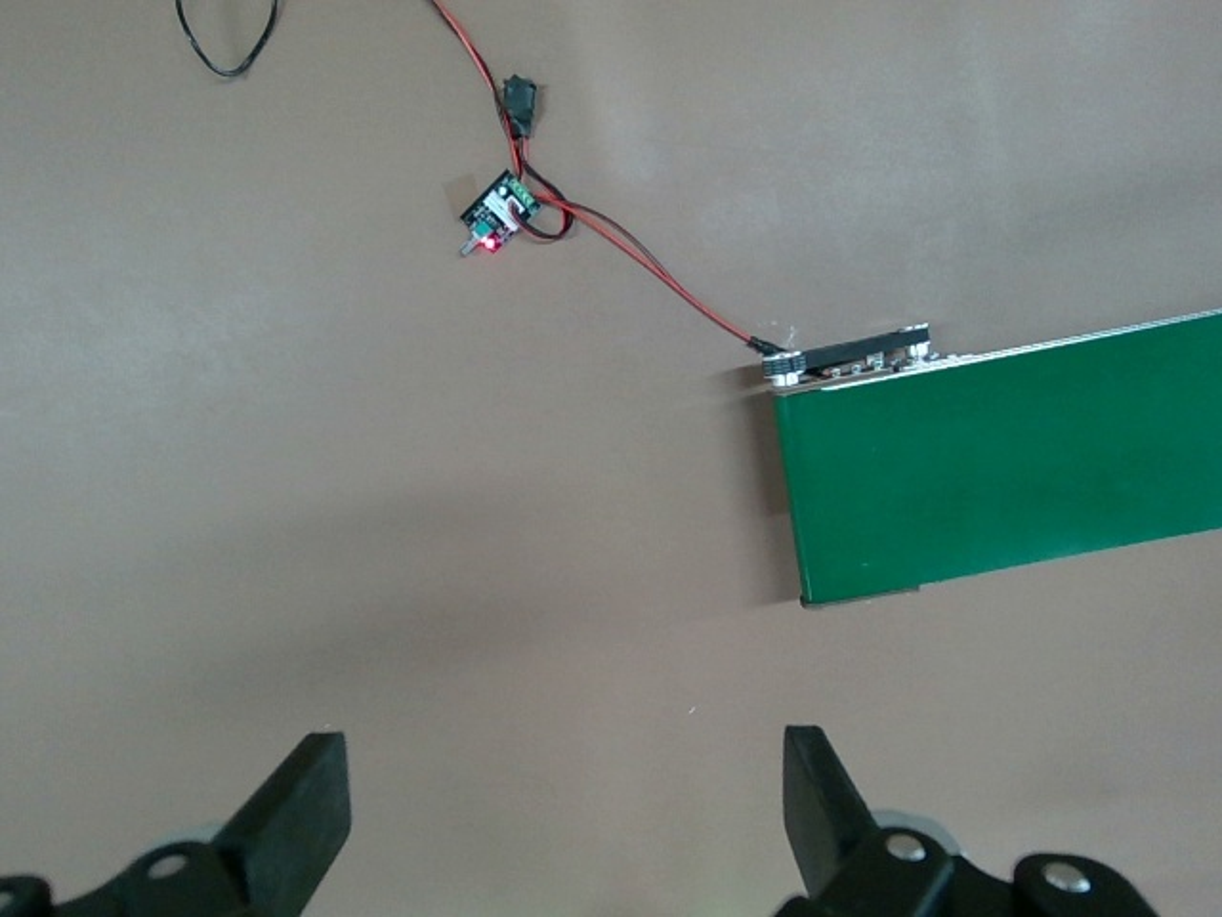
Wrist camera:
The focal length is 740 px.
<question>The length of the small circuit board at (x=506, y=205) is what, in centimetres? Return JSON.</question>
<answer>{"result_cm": 6.6}</answer>
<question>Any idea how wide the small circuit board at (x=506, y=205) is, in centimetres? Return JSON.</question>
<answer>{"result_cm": 3.5}</answer>
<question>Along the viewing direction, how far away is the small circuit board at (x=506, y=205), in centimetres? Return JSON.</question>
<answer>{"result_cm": 52.8}</answer>
